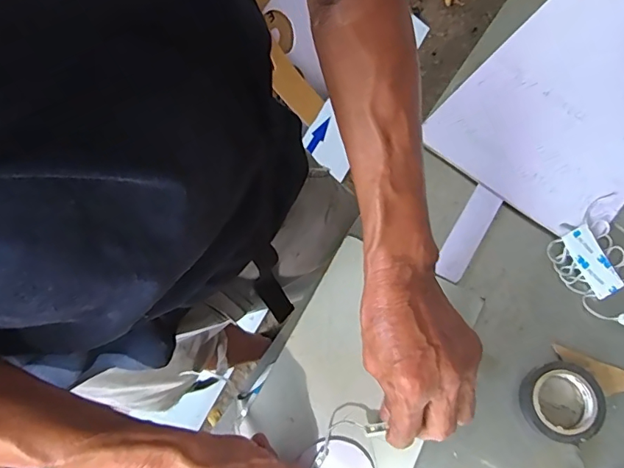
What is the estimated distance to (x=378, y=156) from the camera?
0.34m

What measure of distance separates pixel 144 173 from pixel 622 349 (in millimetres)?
396

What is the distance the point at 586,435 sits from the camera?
1.171 feet

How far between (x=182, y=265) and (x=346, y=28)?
19.7cm

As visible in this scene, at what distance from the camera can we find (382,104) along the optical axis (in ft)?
1.12

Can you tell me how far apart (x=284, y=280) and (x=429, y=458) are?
0.749 feet

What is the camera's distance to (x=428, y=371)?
312 millimetres

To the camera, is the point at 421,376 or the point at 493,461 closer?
the point at 421,376

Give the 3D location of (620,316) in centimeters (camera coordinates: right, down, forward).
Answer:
(26.2, 7.0, 39.3)

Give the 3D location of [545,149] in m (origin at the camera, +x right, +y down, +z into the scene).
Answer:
(0.232, -0.084, 0.467)

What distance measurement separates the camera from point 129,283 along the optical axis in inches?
12.10

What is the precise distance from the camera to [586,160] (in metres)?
0.46

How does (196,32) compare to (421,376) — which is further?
(421,376)

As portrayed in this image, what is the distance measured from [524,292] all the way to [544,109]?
19.6cm

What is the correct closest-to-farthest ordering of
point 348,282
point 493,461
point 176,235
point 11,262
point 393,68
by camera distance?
point 11,262
point 176,235
point 393,68
point 493,461
point 348,282

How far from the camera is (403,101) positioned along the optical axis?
1.123 ft

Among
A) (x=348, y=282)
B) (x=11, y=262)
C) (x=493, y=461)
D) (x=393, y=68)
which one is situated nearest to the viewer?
(x=11, y=262)

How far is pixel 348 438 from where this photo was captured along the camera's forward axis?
39.0cm

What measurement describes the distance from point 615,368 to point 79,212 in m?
0.41

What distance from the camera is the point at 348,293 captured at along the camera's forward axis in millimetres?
440

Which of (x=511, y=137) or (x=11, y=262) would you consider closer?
(x=11, y=262)

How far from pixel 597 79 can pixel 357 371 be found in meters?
0.39

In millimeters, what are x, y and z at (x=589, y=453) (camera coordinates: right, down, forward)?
(218, 173, 366)
